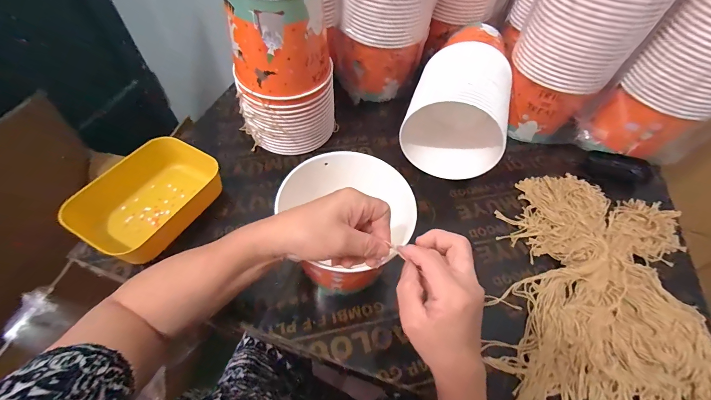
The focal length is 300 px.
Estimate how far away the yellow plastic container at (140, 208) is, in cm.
47.1
